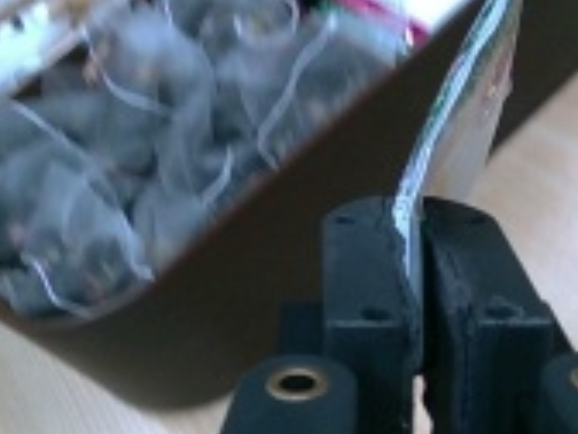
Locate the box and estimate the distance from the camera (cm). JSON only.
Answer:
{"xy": [197, 311], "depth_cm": 19.7}

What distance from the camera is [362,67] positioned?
214mm

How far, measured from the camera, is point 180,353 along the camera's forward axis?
206mm

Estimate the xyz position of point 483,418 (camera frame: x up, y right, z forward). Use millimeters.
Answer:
(-21, 20, 75)

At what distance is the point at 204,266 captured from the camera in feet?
0.619

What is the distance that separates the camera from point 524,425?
0.074m

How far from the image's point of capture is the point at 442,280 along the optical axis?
8.5 centimetres

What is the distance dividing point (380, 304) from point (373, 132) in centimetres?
12.2

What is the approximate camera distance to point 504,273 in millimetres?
83

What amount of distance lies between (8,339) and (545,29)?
214 millimetres

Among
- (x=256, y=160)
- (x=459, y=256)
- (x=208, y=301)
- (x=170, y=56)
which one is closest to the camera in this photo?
(x=459, y=256)

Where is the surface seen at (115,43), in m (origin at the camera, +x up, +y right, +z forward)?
(0.060, -0.059, 0.261)

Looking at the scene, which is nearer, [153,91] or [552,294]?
[552,294]

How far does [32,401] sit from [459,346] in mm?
216

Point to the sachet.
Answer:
(469, 87)

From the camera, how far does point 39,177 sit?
234 millimetres

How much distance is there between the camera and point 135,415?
24.1 centimetres

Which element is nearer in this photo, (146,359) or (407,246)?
(407,246)
